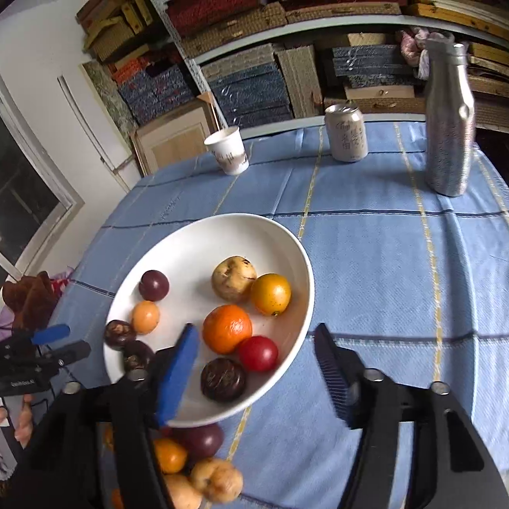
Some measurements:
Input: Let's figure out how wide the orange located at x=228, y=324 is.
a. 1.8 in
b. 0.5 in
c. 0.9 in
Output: a
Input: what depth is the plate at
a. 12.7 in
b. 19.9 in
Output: a
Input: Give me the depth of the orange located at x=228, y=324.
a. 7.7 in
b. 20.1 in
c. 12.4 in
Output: a
